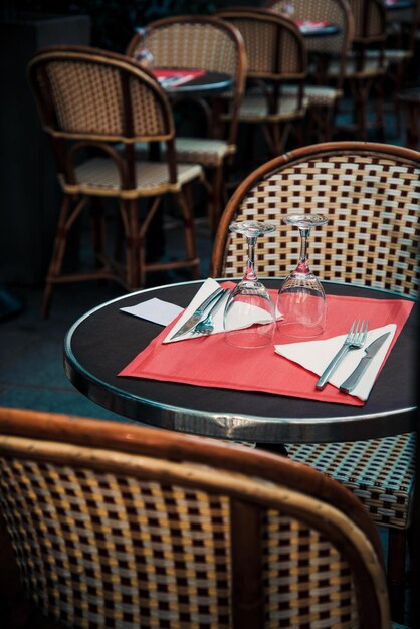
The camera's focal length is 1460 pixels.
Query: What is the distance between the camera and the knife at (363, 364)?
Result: 6.6 feet
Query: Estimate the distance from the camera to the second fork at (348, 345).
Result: 6.8 feet
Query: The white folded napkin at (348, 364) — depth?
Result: 6.6 feet
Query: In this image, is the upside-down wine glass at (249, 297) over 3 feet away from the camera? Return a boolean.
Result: True
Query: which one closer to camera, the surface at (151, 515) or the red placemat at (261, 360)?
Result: The surface at (151, 515)
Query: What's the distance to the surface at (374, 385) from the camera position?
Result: 6.5 feet
